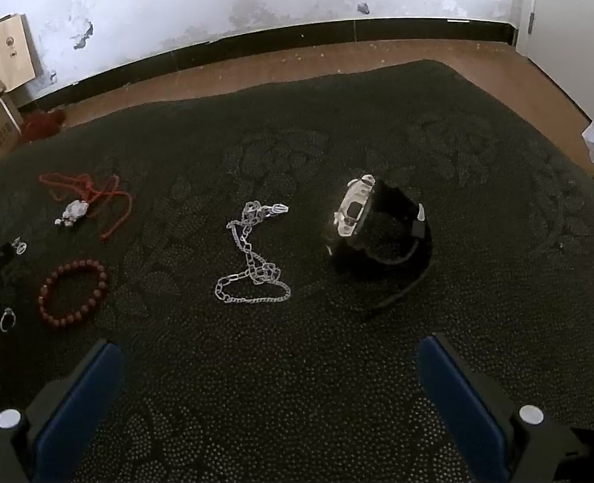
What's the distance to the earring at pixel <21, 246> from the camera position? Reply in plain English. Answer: 11.1 inches, roughly.
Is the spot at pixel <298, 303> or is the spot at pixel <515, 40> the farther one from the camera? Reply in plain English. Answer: the spot at pixel <515, 40>
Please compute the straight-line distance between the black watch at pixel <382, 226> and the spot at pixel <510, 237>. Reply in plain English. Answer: My estimate is 3.9 inches.
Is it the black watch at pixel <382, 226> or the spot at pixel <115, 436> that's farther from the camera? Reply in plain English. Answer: I think the black watch at pixel <382, 226>.
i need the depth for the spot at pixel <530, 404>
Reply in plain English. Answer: I'd estimate 6.4 inches.
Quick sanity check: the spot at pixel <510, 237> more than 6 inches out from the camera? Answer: yes
